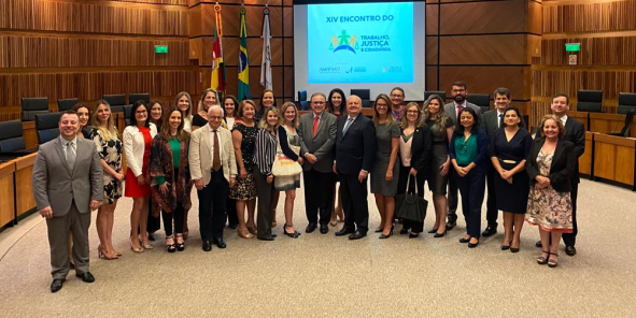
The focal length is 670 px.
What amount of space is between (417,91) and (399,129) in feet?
25.3

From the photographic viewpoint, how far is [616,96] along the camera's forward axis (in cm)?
1343

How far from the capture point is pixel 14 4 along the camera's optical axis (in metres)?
12.3

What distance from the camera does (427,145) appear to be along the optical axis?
656 centimetres

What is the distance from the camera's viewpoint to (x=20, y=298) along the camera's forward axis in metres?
5.02

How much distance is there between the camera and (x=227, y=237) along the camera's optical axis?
6.82 metres

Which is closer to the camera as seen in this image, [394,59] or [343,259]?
[343,259]

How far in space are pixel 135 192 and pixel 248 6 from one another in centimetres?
894

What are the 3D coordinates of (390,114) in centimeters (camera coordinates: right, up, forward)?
(72, 44, 665)

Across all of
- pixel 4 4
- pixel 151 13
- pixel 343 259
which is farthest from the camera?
pixel 151 13

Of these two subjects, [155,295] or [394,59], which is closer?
[155,295]

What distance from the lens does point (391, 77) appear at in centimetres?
1402

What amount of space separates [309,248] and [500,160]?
197 centimetres

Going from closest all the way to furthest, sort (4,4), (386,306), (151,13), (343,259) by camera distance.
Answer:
1. (386,306)
2. (343,259)
3. (4,4)
4. (151,13)

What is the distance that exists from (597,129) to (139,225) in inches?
341

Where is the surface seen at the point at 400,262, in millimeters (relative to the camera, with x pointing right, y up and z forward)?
(730, -915, 5890)

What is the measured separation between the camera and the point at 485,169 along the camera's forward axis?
637 centimetres

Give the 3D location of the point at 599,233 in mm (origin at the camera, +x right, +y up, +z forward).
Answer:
(2887, -766, 6845)

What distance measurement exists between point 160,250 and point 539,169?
11.6 feet

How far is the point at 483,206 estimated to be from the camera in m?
8.19

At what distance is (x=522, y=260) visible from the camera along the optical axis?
233 inches

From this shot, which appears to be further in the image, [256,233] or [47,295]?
[256,233]

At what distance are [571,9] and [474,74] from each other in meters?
2.44
